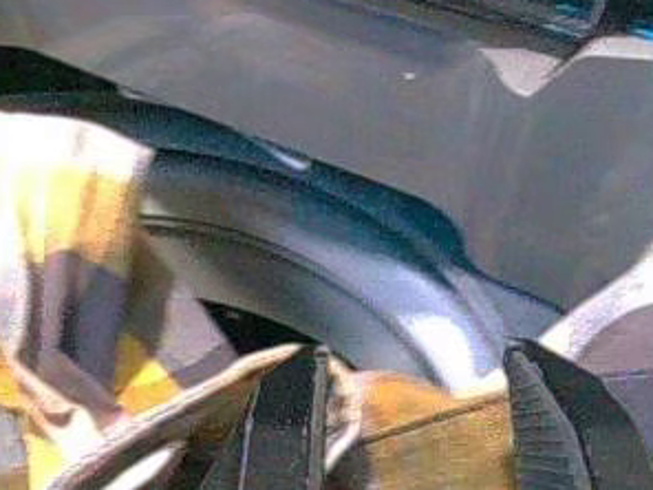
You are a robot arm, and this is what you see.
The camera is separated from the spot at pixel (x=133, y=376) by 11 inches.
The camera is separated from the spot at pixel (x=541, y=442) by 4 inches.
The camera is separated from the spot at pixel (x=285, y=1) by 11 inches.
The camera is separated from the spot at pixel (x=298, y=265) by 15 inches.
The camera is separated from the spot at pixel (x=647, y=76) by 8 inches.
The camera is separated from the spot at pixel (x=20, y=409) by 10 inches.
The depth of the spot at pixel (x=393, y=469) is 4 inches.
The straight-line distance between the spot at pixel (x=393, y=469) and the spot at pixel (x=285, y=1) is 8 inches.
